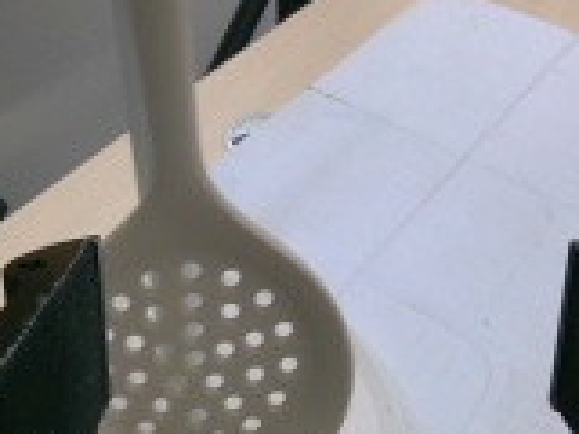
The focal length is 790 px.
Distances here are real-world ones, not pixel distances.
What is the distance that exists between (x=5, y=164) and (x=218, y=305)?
1363 mm

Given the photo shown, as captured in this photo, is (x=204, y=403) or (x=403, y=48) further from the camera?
(x=403, y=48)

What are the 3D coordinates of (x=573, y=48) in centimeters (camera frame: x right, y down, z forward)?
(22.5, -13.3, 64.2)

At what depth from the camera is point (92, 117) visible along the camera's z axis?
160.5cm

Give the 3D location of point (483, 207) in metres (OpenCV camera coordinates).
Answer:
(0.123, -0.005, 0.511)

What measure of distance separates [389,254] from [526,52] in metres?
0.253

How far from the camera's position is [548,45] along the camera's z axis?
2.113 ft

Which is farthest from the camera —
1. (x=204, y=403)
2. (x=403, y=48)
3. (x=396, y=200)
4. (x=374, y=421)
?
(x=403, y=48)

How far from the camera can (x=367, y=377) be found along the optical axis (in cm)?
40.3

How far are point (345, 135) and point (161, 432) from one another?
33.6cm

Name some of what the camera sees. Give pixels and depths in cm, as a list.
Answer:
- slotted spoon [215,367]: 25.4 cm

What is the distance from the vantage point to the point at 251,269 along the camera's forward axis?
0.808 feet

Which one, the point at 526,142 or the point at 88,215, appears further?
the point at 526,142

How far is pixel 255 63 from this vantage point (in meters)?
0.640

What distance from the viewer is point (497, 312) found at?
44.9 centimetres

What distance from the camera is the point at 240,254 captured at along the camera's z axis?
0.244 m

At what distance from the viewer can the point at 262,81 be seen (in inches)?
24.29

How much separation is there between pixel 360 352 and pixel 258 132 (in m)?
0.203
